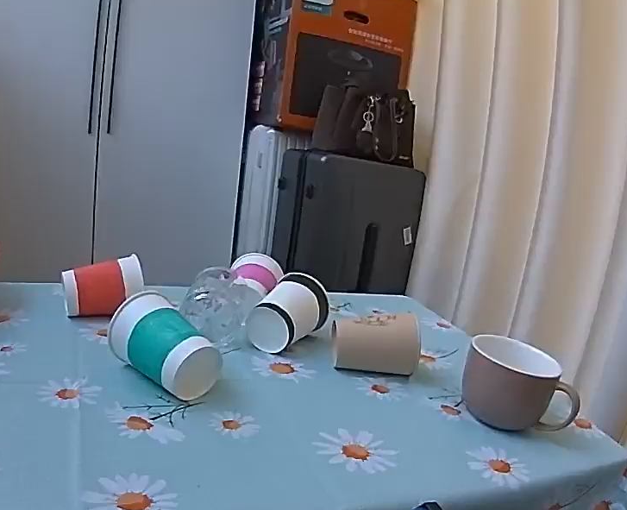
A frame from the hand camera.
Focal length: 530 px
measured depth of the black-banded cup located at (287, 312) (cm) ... 57.5
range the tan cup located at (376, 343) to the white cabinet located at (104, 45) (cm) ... 153.6
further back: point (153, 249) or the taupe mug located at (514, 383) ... point (153, 249)
